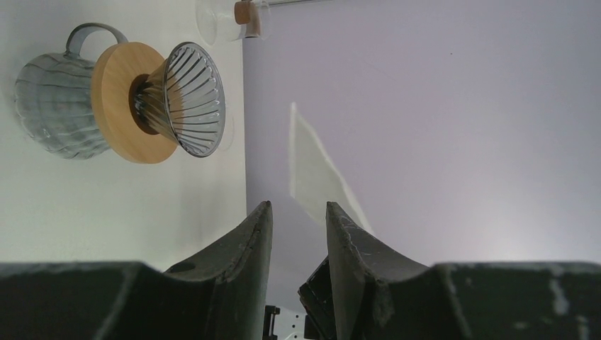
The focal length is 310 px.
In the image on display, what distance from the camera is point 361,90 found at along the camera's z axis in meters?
0.84

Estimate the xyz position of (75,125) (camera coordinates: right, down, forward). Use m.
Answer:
(-0.214, -0.043, 0.284)

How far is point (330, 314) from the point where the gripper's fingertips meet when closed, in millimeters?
156

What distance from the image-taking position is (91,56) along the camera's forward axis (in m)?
0.36

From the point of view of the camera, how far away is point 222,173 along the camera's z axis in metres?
0.71

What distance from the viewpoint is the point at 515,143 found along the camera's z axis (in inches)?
30.23

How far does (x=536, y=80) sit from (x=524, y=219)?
35.0 centimetres

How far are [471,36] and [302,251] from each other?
2.415 feet

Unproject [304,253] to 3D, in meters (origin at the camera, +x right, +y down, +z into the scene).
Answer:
(0.007, 0.244, 0.894)

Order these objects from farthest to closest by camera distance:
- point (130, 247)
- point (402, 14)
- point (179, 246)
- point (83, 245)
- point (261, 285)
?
1. point (402, 14)
2. point (179, 246)
3. point (130, 247)
4. point (83, 245)
5. point (261, 285)

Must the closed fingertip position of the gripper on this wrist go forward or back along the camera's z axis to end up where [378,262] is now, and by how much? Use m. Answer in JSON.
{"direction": "back", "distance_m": 0.075}

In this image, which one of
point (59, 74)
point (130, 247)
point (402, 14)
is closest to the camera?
point (59, 74)

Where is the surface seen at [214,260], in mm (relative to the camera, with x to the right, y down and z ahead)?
(-22, 23, 77)

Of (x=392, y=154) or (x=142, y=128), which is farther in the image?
(x=392, y=154)

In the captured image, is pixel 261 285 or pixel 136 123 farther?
pixel 136 123

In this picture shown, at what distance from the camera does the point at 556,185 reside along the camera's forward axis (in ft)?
2.48

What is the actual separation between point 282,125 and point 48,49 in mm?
610

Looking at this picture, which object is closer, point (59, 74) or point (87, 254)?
point (59, 74)

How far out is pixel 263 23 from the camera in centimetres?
64.2

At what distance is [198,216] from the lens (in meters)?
0.60

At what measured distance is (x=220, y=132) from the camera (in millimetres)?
345

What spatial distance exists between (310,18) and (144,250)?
731 millimetres

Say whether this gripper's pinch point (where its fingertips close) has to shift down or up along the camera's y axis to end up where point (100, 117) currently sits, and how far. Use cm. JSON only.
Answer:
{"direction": "up", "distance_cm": 6.3}

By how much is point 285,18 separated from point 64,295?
3.125 ft

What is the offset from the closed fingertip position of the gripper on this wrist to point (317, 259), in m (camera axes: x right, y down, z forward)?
(0.047, 0.240, 0.737)

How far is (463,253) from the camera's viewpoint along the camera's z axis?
0.81 metres

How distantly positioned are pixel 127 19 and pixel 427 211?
775 millimetres
